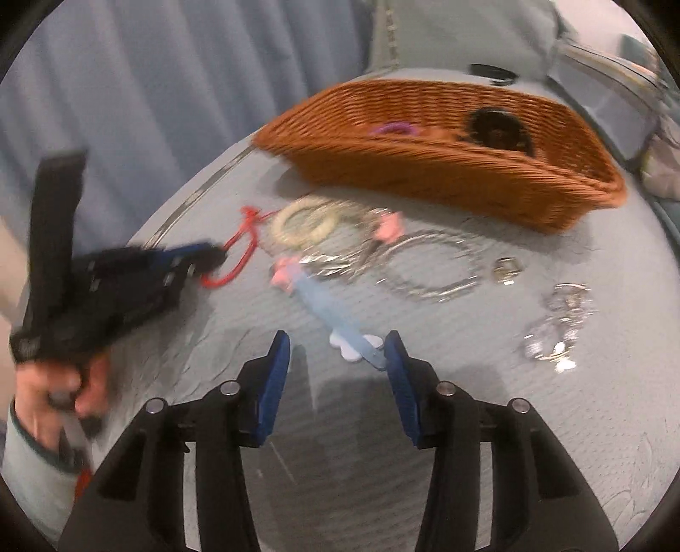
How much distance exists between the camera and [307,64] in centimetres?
63.8

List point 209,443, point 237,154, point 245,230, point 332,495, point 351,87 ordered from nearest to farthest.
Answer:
point 209,443, point 332,495, point 245,230, point 351,87, point 237,154

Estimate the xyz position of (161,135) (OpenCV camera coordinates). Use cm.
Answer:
(-37.1, -29.5, 39.5)

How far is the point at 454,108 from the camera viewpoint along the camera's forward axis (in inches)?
8.93

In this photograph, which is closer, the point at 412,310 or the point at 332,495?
the point at 332,495

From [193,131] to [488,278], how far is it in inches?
24.42

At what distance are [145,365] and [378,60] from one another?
121.3 cm

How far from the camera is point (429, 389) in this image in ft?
0.25

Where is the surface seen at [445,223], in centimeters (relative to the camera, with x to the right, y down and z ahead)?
(7.5, -3.6, 16.9)

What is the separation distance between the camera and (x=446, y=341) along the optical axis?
0.396 ft

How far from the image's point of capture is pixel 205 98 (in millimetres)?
429

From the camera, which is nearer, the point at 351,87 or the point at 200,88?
the point at 351,87

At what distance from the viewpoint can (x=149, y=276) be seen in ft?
0.43

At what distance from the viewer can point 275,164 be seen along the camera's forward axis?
0.965 ft

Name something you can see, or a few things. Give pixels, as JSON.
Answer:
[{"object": "red cord bracelet", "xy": [242, 251]}, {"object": "woven brown basket", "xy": [446, 170]}]

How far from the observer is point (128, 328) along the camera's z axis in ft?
0.33

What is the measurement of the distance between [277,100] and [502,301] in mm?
792

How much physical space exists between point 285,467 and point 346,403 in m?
0.05
